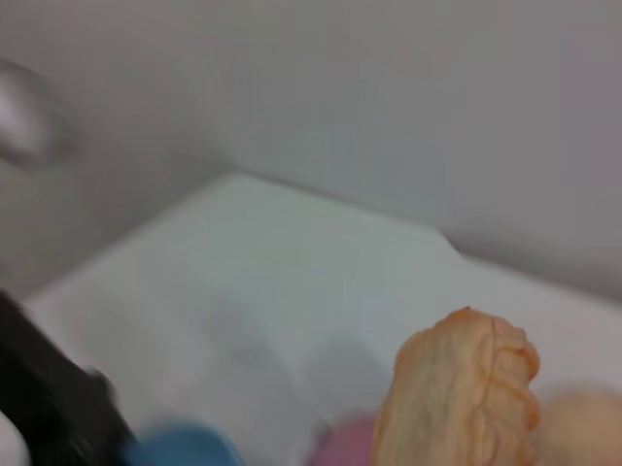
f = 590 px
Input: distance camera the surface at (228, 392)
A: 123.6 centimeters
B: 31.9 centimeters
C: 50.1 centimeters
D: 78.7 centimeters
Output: C
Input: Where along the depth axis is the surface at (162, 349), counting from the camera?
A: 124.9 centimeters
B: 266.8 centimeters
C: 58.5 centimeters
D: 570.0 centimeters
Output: C
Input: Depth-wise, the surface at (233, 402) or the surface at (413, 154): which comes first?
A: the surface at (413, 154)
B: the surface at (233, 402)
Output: B
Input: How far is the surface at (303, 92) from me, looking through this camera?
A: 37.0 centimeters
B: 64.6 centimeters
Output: B
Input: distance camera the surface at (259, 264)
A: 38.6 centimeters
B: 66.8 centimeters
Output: B
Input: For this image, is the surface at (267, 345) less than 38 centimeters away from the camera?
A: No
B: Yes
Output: A
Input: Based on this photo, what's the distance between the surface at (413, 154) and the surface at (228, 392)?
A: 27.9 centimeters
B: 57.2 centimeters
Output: A
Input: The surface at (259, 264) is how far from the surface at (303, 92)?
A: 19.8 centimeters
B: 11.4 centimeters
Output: A
